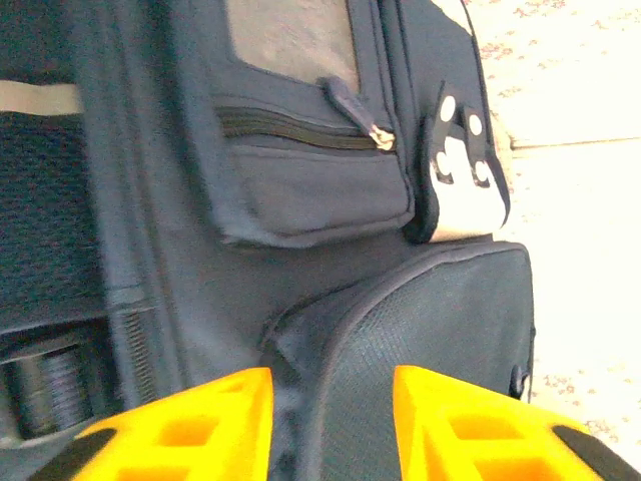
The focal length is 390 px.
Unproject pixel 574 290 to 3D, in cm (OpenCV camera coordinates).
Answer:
(42.7, 8.4, 66.8)

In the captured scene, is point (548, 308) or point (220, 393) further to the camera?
point (548, 308)

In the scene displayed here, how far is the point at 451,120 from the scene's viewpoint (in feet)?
0.834

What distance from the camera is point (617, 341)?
24.40 inches

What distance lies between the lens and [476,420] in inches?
2.77

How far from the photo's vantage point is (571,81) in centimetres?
53.2

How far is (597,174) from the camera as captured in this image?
67.9 cm

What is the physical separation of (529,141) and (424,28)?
0.591 m

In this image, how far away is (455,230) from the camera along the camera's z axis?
0.783 ft

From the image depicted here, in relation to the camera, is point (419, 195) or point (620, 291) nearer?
point (419, 195)

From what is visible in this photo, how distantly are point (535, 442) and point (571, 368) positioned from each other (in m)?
0.728

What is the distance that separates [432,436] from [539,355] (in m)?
0.738

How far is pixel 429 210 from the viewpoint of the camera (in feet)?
0.734

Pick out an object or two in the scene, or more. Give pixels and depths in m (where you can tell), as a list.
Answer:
- small zipped pocket (310, 190)
- pale buckle panel (456, 175): 0.245 m

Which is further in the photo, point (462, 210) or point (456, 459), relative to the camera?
point (462, 210)

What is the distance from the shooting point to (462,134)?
26.5 centimetres

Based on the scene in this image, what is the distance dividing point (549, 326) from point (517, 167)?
1.004 ft

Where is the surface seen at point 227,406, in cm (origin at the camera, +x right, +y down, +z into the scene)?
(-1.8, 3.0, 7.1)
